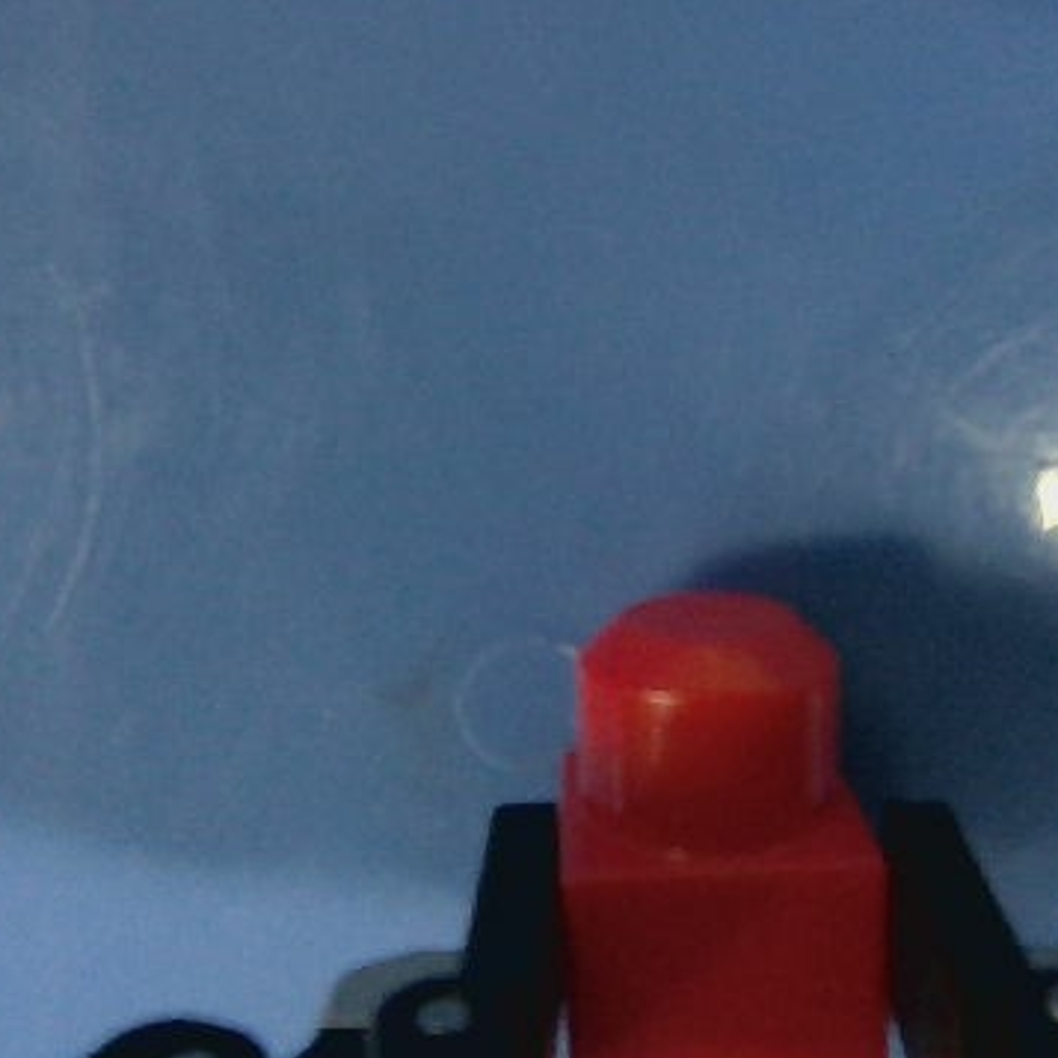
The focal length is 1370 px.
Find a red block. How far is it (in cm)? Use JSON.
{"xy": [724, 872], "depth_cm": 13.2}
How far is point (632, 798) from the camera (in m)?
0.14
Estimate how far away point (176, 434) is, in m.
0.15
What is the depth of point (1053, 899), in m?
0.16
